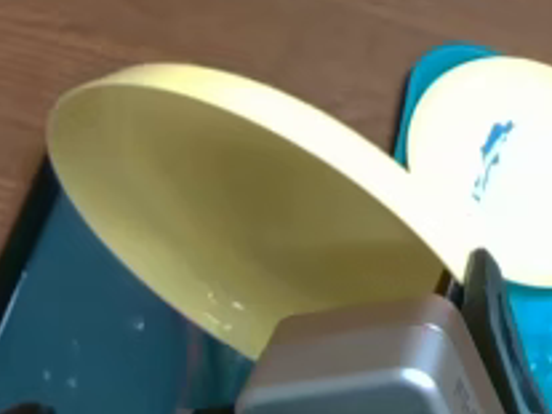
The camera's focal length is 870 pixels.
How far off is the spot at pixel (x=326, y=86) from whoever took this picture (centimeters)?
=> It's roughly 62.9 cm from the lens.
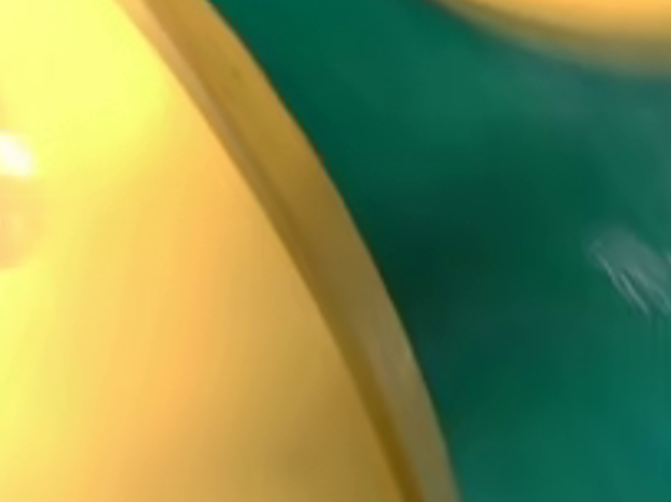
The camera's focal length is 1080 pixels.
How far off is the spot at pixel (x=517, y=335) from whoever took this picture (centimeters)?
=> It's roughly 22.3 cm from the lens.
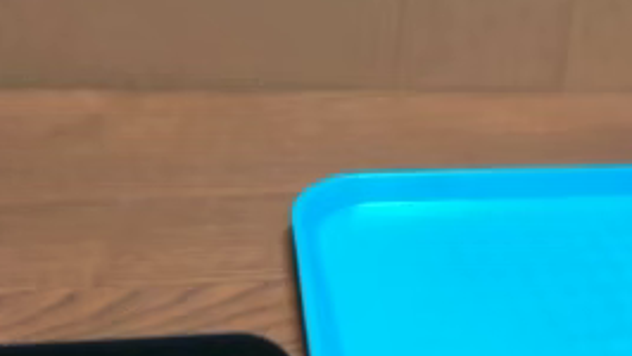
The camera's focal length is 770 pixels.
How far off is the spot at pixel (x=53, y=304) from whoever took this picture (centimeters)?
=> It's roughly 38.4 cm from the lens.
